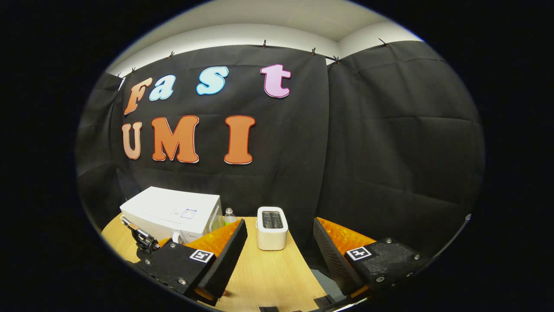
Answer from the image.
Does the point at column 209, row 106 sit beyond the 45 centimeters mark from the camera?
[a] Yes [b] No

a

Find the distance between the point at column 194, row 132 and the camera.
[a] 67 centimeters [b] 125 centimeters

a

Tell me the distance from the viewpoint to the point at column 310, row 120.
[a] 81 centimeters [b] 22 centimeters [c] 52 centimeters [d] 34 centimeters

a

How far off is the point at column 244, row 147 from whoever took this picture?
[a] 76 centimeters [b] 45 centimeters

a

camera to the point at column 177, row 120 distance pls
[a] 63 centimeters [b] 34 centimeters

a

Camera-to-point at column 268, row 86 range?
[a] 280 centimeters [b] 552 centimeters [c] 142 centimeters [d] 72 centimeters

d

